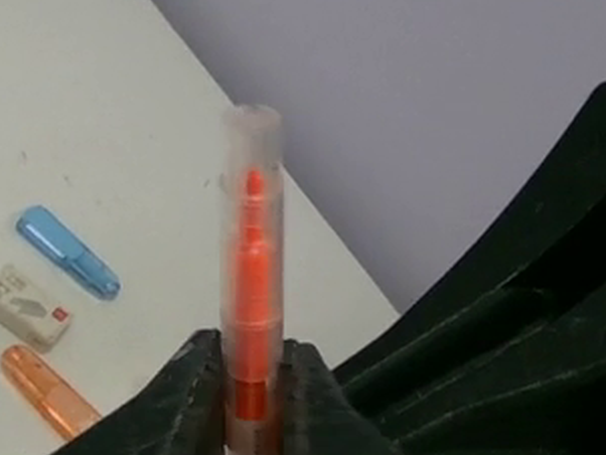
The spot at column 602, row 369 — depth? 0.148 m
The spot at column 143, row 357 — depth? 0.549 m
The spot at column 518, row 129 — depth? 0.741 m
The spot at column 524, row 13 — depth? 0.714 m
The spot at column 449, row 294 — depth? 0.165 m
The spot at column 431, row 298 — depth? 0.165 m
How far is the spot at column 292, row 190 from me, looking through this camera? 0.814 m
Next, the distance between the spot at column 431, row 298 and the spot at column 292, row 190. 0.652 m
